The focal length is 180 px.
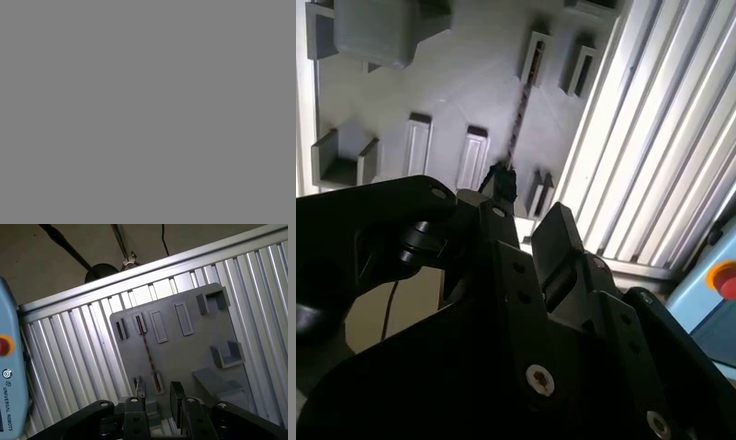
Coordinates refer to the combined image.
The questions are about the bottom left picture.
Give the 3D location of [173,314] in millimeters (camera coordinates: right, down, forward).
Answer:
(51, -36, 316)

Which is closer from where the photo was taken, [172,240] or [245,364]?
[245,364]

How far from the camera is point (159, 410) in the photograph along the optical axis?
0.332 metres

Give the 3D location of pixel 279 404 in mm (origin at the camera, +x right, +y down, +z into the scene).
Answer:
(250, 130, 326)

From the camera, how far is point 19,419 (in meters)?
0.310

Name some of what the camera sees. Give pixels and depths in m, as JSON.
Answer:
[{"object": "grey fixture plate", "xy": [189, 354], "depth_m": 0.321}]

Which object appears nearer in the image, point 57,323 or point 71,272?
point 57,323

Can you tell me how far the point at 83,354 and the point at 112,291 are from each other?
0.429 ft

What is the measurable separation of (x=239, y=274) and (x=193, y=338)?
0.144m

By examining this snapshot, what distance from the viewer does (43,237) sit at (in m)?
1.092

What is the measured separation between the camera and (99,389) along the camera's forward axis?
338 mm

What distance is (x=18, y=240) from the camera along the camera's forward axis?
43.29 inches

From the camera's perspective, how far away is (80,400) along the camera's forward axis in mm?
341

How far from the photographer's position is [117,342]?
32.5 centimetres

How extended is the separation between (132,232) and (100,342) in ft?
3.178

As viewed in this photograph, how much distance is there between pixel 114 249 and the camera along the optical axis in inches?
42.41

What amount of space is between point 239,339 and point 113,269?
0.874 metres

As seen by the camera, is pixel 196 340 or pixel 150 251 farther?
pixel 150 251
